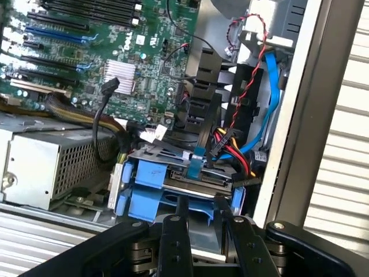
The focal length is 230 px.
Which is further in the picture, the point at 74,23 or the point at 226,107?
the point at 74,23

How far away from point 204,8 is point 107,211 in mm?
313

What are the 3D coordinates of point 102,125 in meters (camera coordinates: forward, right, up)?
(0.272, -0.098, 0.018)

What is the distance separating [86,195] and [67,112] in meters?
0.10

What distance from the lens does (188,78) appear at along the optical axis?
31.1 cm

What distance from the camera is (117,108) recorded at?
0.35 meters

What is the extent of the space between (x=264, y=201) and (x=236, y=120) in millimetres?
98

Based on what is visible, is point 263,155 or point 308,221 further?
point 308,221

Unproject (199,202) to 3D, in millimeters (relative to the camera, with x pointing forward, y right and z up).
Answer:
(254, 17, -68)

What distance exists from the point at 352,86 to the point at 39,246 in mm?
588

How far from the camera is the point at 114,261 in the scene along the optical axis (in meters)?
0.09

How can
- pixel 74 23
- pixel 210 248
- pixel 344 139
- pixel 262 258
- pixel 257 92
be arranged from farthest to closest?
pixel 344 139
pixel 74 23
pixel 257 92
pixel 210 248
pixel 262 258

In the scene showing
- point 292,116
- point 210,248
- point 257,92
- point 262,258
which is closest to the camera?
point 262,258

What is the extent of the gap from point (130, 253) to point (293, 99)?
0.17 metres

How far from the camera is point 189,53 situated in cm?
33.7

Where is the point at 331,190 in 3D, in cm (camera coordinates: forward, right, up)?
(37.1, 24.3, -8.1)

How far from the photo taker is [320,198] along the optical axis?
1.223 feet

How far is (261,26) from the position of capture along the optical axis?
9.80 inches

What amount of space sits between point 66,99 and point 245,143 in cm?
23.4

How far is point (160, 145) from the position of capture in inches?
11.04

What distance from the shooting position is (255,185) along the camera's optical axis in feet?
0.68

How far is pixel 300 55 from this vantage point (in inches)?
7.29
